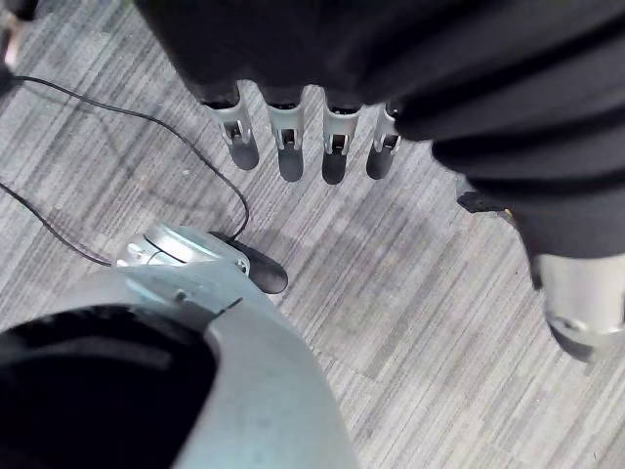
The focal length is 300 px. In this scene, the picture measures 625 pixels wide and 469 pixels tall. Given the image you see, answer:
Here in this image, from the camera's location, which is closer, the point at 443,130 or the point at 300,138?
the point at 443,130

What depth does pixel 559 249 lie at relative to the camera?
3.39 inches

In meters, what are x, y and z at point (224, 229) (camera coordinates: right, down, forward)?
(-0.175, -0.041, 0.560)

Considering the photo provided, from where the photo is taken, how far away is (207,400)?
0.098 m

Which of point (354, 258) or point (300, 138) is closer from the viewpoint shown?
point (300, 138)

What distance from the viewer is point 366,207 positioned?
60.9 centimetres

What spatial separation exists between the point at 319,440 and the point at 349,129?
13.6 cm

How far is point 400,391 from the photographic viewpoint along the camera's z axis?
686mm

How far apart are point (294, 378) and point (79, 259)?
0.567 m

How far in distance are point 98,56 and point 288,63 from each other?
0.631m

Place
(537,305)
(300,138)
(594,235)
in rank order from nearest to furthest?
(594,235) → (300,138) → (537,305)

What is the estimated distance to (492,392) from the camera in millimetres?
754

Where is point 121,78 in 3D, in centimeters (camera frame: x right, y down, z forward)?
(-32.9, -28.7, 50.9)

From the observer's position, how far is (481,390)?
744 millimetres

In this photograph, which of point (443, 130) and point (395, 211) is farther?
point (395, 211)

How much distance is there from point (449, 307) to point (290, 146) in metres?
0.641

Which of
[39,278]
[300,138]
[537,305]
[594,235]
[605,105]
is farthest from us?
[537,305]

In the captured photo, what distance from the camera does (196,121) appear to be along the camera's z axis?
53.7 centimetres

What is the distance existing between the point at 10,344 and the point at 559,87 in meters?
0.167

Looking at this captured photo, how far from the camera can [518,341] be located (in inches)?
29.58

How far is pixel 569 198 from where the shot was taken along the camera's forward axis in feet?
0.224

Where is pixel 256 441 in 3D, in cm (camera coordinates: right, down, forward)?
(-1.9, 5.6, 9.1)

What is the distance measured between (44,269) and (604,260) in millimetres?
701
